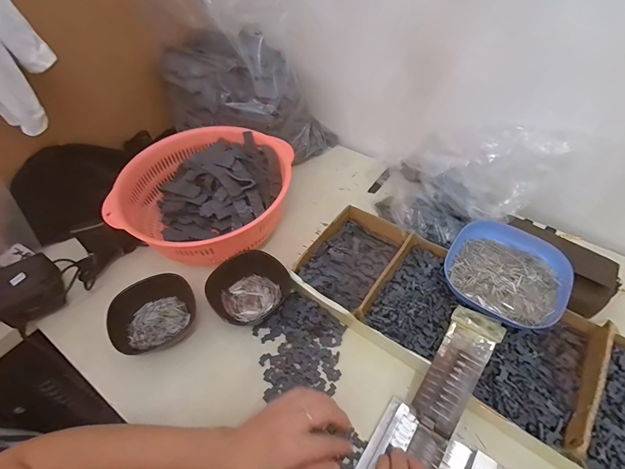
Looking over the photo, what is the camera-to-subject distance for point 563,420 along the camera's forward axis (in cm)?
37.1

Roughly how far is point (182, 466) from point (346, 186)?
497 mm

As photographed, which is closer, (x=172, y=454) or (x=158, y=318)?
(x=172, y=454)

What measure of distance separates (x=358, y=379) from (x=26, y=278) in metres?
0.47

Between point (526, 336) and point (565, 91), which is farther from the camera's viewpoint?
point (565, 91)

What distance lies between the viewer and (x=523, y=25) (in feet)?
2.42

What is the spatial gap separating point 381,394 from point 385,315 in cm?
9.5

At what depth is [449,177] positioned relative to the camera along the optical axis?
545 mm

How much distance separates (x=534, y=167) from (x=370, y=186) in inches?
10.41

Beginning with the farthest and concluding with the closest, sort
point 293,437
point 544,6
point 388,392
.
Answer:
point 544,6 → point 388,392 → point 293,437

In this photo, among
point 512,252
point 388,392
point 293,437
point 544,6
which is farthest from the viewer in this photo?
point 544,6

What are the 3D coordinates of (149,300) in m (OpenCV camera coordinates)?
(-0.235, 0.095, 0.501)

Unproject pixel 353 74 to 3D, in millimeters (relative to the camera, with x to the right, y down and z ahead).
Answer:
(89, -349, 759)

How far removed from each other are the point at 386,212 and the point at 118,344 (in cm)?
43.9

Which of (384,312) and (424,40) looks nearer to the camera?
(384,312)

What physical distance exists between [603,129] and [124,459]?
937 millimetres

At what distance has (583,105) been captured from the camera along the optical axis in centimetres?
72.7

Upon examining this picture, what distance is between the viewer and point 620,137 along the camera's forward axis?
2.223 feet

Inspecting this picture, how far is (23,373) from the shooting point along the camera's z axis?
0.63m

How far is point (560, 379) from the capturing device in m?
0.40

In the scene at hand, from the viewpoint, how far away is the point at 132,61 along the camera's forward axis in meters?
0.64

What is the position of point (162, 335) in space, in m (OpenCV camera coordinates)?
(-0.199, 0.135, 0.463)

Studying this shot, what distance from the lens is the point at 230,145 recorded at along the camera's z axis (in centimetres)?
61.8
